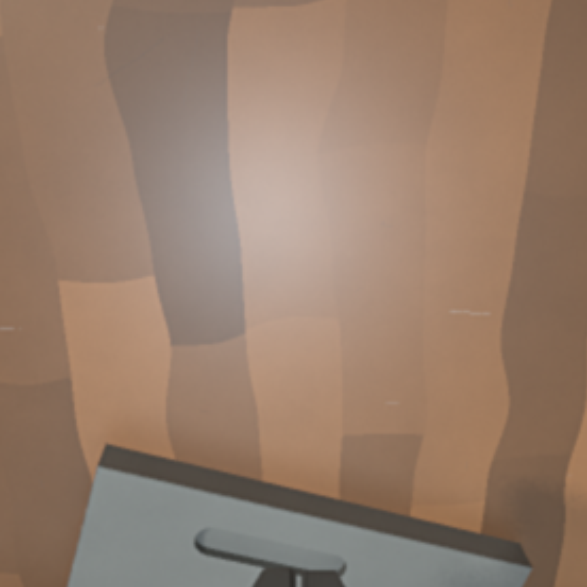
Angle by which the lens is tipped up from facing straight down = 19 degrees
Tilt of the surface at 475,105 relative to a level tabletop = 0 degrees
